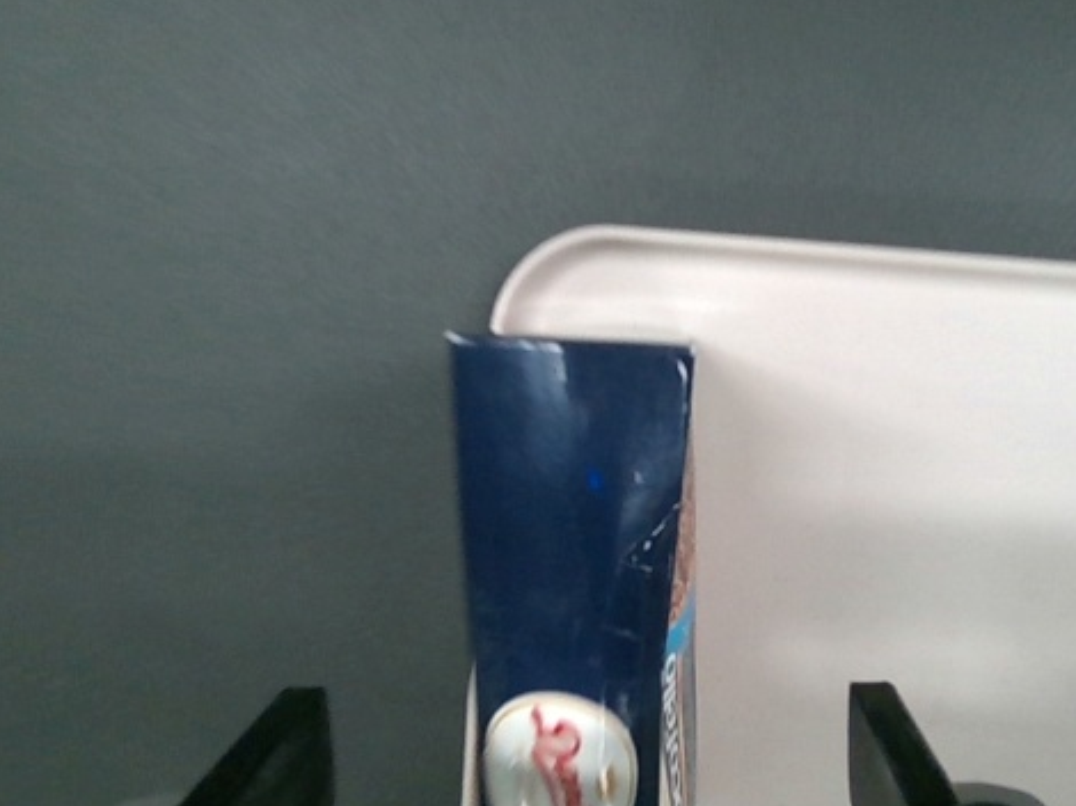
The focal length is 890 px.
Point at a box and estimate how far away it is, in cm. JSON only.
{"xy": [578, 596], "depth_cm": 16.5}
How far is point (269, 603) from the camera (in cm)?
24.9
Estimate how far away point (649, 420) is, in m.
0.163
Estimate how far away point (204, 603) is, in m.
0.250
